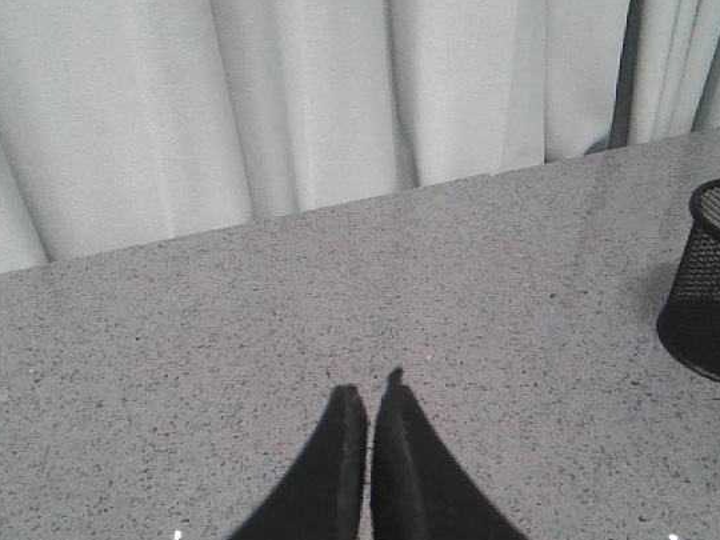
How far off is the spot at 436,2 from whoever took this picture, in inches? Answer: 19.9in
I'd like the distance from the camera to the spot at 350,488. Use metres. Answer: 0.080m
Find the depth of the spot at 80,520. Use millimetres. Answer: 333mm
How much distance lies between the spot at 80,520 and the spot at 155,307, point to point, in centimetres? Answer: 16.1cm
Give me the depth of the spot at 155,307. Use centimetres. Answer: 46.2cm
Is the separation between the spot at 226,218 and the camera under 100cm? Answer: yes
